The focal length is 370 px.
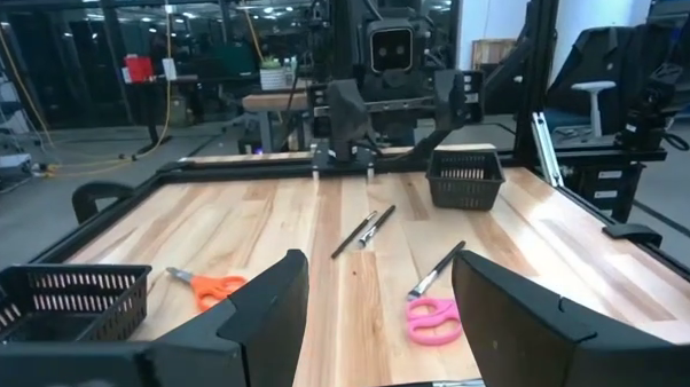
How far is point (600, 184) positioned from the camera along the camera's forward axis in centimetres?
73.1

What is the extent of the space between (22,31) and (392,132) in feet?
17.383

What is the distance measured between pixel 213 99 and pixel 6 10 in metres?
2.186

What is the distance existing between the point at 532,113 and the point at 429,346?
546 millimetres

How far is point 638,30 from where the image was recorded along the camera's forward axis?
7.928 ft

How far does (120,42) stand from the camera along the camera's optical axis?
4028mm

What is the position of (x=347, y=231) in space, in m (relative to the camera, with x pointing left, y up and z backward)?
(-0.004, -0.054, -0.522)

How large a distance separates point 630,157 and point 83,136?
528.3 centimetres

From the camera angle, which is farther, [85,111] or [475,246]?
[85,111]

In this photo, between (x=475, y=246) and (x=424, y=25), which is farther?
(x=475, y=246)

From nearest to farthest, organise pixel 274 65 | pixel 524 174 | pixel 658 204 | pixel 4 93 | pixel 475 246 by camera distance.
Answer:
pixel 475 246, pixel 524 174, pixel 274 65, pixel 658 204, pixel 4 93

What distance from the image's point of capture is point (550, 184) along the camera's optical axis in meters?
0.637

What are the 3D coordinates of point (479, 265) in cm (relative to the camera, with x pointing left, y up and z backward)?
(-3.4, -1.8, -9.2)

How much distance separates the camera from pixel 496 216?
53.8 centimetres

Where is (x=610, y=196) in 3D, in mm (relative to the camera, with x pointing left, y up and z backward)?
(-541, -6, -737)

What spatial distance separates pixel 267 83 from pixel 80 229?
5.651ft

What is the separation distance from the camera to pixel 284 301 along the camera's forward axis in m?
0.076

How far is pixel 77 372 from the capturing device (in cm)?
3.5

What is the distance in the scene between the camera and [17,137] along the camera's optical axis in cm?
382.4

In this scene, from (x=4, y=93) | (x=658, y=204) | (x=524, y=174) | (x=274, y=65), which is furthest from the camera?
(x=4, y=93)

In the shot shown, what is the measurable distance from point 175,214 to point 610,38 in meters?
2.893

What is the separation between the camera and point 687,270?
38.6 cm

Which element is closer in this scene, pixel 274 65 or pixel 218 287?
pixel 218 287
